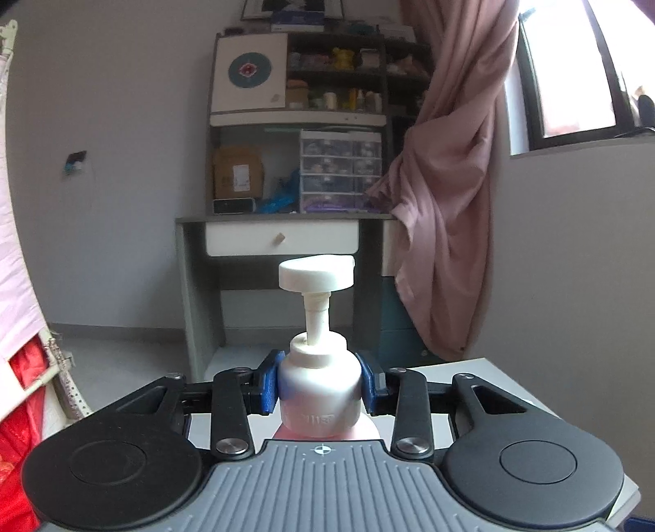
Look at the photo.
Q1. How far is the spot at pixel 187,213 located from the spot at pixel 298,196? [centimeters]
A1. 68.0 cm

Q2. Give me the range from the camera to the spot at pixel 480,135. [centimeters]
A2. 96.9 cm

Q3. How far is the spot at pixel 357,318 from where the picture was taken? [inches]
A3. 65.8 in

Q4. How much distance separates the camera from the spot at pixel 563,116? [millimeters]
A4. 704 mm

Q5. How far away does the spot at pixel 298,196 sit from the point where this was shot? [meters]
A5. 1.425 m

